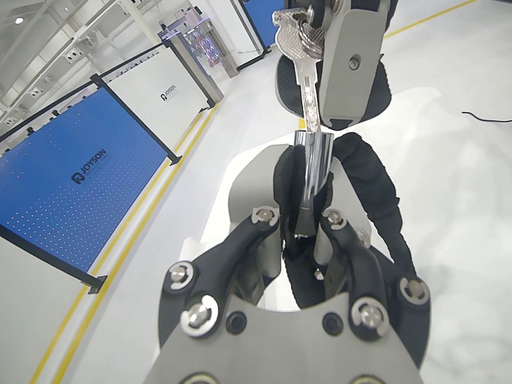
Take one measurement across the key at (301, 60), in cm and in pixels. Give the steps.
Real size ≈ 5.6 cm
Edges: (287, 9), (320, 124)
Size in pixels = √((320 − 287)² + (124 − 9)²) = 120 px
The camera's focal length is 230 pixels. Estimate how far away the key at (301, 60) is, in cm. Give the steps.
Depth = focal length × real size ÷ size in pixels = 230 × 5.6 ÷ 120 = 10.7 cm
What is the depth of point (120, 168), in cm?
212.4
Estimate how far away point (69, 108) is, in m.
1.83
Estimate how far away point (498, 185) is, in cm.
30.5
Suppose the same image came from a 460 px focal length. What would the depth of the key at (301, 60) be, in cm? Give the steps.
Depth = focal length × real size ÷ size in pixels = 460 × 5.6 ÷ 120 = 21.5 cm
